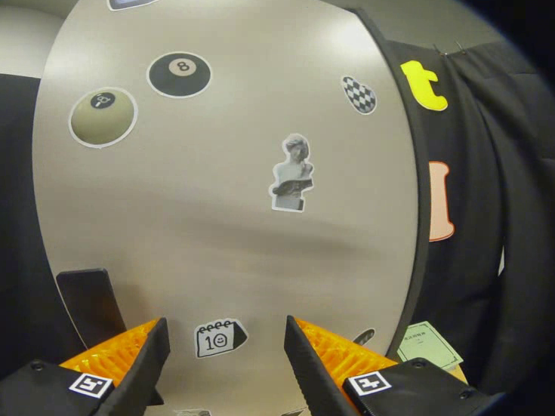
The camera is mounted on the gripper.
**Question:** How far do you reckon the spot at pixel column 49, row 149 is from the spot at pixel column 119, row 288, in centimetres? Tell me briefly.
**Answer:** roughly 10.8 cm

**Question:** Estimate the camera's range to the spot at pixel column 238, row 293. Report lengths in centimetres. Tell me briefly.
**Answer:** Close to 15.5 cm.

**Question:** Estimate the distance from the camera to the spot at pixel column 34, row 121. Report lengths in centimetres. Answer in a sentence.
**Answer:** I'd estimate 8.2 cm.

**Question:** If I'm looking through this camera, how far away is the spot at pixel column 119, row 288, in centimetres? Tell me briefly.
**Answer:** 11.4 cm, roughly.

